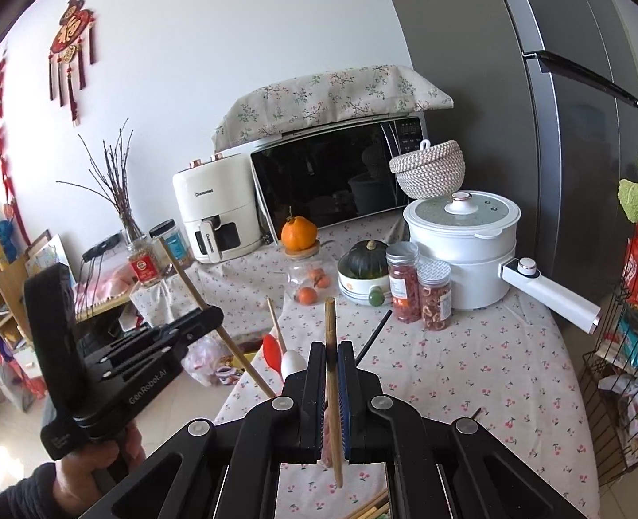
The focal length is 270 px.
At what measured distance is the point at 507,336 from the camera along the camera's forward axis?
382mm

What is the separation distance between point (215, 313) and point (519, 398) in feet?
1.342

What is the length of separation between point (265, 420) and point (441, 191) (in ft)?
1.824

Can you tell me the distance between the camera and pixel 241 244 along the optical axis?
764mm

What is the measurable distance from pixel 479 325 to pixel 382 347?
188 millimetres

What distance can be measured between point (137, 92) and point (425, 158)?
1023 mm

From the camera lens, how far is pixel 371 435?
0.209 ft

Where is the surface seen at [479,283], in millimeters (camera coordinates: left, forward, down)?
(-284, 424, 39)

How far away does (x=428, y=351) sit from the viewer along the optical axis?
0.419 meters

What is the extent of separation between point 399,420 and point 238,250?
75.0 cm

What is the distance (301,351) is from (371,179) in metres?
0.459

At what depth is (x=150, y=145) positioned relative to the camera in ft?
2.662

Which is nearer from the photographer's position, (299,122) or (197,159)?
(299,122)

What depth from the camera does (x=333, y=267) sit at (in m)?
0.640

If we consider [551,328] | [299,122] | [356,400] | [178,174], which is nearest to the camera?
[356,400]

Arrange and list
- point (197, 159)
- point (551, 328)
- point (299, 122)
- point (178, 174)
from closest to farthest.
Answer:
1. point (551, 328)
2. point (299, 122)
3. point (178, 174)
4. point (197, 159)

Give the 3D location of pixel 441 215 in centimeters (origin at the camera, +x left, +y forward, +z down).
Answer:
(-22.4, 46.3, -8.3)

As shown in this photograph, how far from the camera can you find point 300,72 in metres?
0.802

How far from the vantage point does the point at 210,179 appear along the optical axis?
0.675 metres

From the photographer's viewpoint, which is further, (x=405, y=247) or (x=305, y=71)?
(x=305, y=71)

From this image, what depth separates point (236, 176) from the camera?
28.09 inches

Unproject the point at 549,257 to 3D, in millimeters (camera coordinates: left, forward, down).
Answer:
(-554, 486, -19)

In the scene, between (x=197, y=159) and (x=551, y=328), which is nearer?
(x=551, y=328)
